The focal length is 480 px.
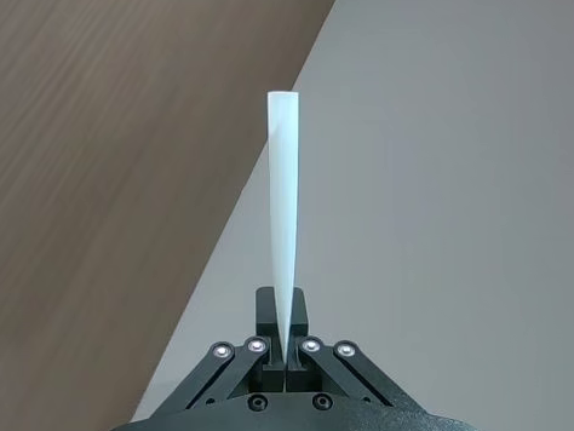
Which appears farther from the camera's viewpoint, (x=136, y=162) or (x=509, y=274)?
(x=509, y=274)

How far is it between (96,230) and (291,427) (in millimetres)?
313

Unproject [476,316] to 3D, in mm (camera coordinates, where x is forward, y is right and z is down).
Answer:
(486, 187, 100)

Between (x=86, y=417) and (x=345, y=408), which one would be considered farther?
(x=86, y=417)

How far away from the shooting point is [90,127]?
1.120ft

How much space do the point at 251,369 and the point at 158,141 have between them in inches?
12.19

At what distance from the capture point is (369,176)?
1.878 ft

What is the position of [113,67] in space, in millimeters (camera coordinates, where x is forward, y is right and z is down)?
(343, -129, -110)

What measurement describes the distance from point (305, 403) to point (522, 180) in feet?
1.56

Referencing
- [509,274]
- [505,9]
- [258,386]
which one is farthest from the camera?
[505,9]

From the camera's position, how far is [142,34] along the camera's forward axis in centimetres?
36.2

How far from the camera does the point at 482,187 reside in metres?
0.53

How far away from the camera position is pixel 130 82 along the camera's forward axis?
0.36m

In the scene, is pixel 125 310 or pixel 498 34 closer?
pixel 125 310

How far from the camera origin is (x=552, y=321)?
464mm

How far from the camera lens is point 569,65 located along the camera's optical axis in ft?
1.80

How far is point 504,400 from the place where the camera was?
0.45m

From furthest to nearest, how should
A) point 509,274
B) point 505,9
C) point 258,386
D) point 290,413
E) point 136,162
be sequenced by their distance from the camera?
point 505,9 → point 509,274 → point 136,162 → point 258,386 → point 290,413

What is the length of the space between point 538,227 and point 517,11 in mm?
285

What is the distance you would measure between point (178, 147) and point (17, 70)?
187mm

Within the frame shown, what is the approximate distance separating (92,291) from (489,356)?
1.218 ft

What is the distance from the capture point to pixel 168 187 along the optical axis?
45.4 centimetres

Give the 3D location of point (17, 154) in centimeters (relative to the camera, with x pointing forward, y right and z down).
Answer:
(29.2, -17.1, -3.9)
